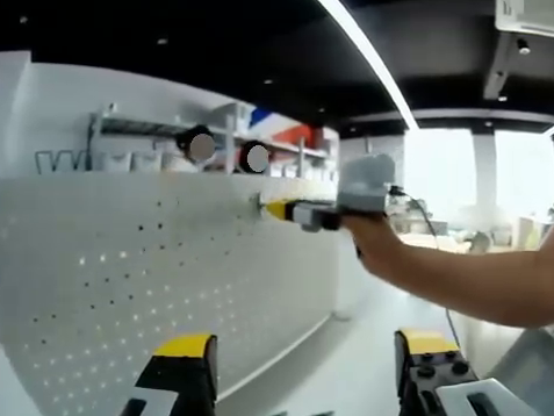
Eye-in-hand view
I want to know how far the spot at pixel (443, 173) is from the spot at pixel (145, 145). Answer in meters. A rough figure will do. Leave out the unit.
5.6
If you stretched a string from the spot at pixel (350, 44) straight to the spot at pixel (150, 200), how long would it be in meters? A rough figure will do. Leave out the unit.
3.1
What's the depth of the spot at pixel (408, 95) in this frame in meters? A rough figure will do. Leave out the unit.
3.8
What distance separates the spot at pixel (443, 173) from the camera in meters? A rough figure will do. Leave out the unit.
4.6
